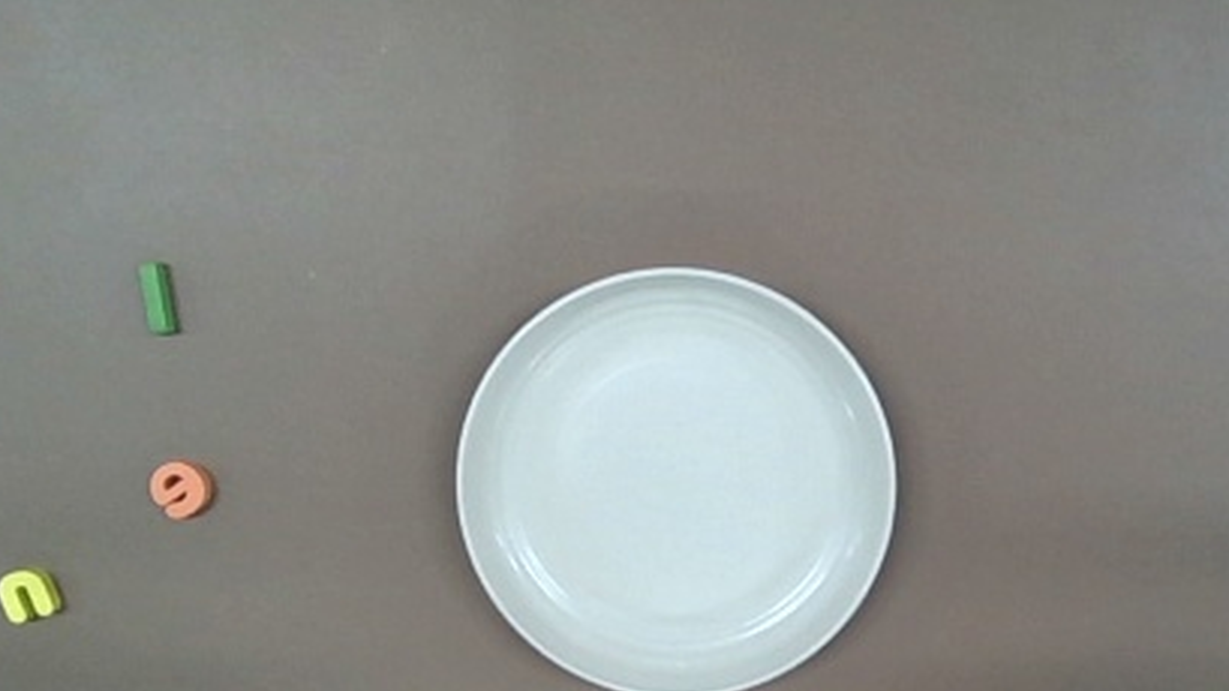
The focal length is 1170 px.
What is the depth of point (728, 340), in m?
0.53
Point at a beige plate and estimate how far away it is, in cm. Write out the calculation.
Pixel: (512, 563)
Endpoints: (455, 483), (896, 483)
Size in the image = 896 - 455 = 441 px
Physical size ≈ 19.9 cm
Distance from the camera = focal length * physical size / size in the image = 1170 * 19.9 / 441 = 52.8 cm
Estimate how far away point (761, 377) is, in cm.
53.2
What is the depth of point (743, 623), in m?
0.56
